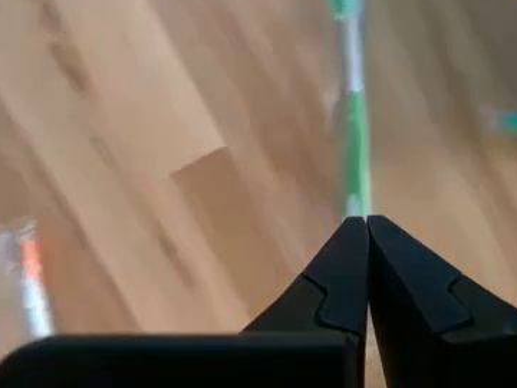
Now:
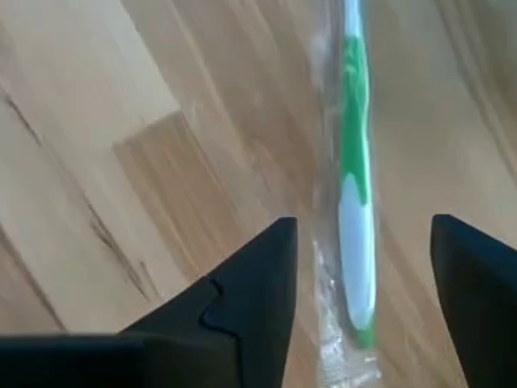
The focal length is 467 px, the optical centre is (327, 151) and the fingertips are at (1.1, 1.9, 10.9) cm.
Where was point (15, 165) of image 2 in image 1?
[98, 188]
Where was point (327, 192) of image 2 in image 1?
[335, 208]
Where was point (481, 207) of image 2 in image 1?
[453, 220]
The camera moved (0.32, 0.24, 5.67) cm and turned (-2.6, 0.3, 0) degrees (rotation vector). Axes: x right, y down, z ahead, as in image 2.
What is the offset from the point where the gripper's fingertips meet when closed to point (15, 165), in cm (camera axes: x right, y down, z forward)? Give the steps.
Match in image 1: (98, 188)
Lens distortion: small
With the camera's turn undone = (98, 188) rotated by (2.6, -0.3, 0) degrees = (96, 167)
Shift in x = 96 - 15 = 81 px
Pixels from centre = 96 - 327 = -231 px
Depth = (focal length × move right - pixels from centre × move ahead) / shift = (467 × 0.32 - (-231) × 5.67) / 81 = (149.44 - (-1309.77)) / 81 = 1459.21 / 81 = 18.0 cm
Right of the camera ≈ -12.2 cm
Down from the camera ≈ 0.6 cm
From the fingertips = (right, down, depth) - fingertips = (-12.2, 0.6, 18.0) - (1.1, 1.9, 10.9) = (-13.3, -1.3, 7.1) cm
Is that point where the fingertips would close? no
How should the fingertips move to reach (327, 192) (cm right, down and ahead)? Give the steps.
Match in image 1: (335, 208)
Lens distortion: small
With the camera's turn undone = (335, 208) rotated by (2.6, -0.3, 0) degrees = (333, 187)
Shift in x = 333 - 327 = 6 px, too small to triangulate
Depth by eye ≈ 17.4 cm
Right of the camera = (x - centre x) × depth / focal length = (327 - 327) × 17.4 / 467 = 0.0 cm
Down from the camera = (y - centre y) × depth / focal length = (192 - 151) × 17.4 / 467 = 1.5 cm
From the fingertips = (right, down, depth) - fingertips = (0.0, 1.5, 17.4) - (1.1, 1.9, 10.9) = (-1.1, -0.4, 6.5) cm
Is that point where the fingertips would close? no
